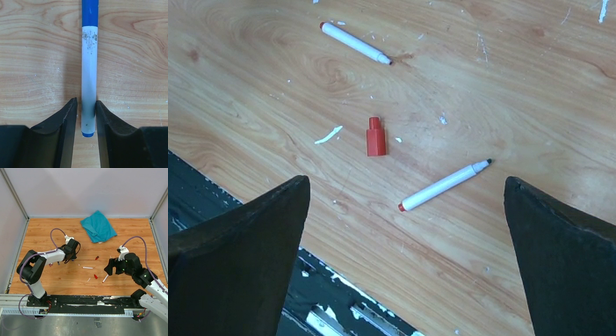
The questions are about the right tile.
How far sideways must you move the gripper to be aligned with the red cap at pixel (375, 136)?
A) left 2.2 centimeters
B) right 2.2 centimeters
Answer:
A) left 2.2 centimeters
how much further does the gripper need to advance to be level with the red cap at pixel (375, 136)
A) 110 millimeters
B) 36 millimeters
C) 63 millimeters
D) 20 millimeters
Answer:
A) 110 millimeters
